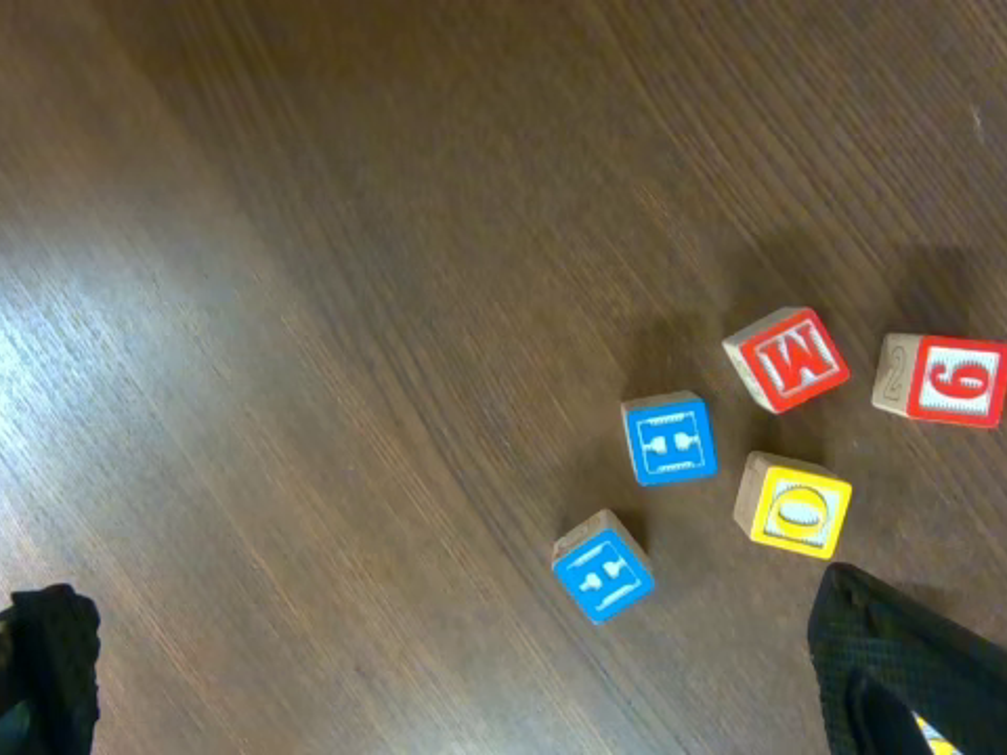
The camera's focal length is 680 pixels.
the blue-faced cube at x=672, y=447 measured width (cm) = 3
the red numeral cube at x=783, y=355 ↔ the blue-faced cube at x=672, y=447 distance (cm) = 5
